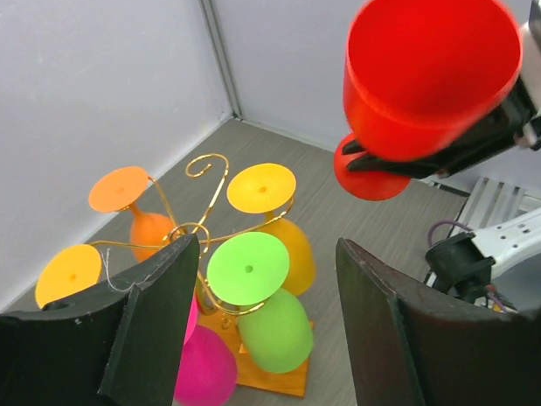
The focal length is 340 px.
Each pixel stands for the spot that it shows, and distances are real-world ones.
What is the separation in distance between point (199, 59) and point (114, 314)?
98.6cm

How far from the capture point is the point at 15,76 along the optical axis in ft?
2.078

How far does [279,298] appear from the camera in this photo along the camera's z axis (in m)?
0.354

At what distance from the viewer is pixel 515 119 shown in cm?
22.4

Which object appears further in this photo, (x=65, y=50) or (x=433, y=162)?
(x=65, y=50)

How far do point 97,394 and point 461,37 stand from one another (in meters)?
0.226

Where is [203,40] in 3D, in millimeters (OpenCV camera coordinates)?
(-184, -444, 936)

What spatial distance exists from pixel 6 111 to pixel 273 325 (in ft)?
2.145

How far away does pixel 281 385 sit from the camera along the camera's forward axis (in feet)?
1.746

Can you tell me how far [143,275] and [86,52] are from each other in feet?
2.573

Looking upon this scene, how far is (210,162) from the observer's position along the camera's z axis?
95.4cm

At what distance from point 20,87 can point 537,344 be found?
2.700 ft

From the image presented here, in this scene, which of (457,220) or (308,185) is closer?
(457,220)

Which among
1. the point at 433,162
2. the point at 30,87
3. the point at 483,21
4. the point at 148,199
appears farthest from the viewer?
the point at 148,199

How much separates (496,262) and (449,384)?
0.501 metres

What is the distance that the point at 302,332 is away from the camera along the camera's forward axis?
370 mm

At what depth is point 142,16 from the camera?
779 mm

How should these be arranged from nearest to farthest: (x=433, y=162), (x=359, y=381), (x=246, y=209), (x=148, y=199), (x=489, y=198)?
(x=359, y=381) < (x=433, y=162) < (x=246, y=209) < (x=489, y=198) < (x=148, y=199)

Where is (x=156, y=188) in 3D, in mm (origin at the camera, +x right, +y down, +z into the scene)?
(-308, -39, 919)

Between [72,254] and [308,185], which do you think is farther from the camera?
[308,185]

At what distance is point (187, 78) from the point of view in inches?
36.93

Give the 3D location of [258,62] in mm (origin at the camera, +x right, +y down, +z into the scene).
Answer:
(-33, -378, 923)

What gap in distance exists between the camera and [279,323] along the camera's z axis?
34.7cm
